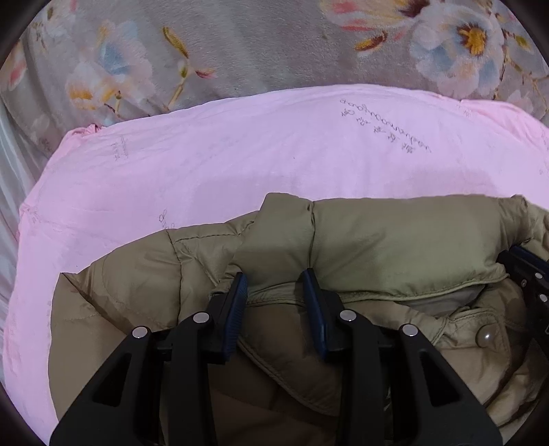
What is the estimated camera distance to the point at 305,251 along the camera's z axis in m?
0.113

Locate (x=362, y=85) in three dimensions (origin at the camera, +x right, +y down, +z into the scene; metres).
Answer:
(0.125, -0.196, 0.235)

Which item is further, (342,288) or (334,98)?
(334,98)

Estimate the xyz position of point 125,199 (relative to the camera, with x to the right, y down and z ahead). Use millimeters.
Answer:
(-166, -26, 193)

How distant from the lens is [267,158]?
0.604 ft

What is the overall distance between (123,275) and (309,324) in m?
0.115

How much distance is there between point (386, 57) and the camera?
0.206 meters

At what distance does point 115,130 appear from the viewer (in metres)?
0.293

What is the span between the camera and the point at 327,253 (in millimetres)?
108

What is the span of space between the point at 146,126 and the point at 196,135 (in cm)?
13.7

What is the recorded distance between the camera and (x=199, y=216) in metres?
0.167

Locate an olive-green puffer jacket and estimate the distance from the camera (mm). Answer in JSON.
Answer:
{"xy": [395, 240], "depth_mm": 98}

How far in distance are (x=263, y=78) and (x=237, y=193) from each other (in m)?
0.214

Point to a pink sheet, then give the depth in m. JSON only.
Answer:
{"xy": [206, 165], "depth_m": 0.200}

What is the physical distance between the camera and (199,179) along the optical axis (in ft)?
0.629

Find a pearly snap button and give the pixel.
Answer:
(486, 336)

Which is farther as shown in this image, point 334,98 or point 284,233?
point 334,98

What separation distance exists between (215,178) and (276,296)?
0.124 metres

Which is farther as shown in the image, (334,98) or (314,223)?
(334,98)

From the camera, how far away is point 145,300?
0.103 m
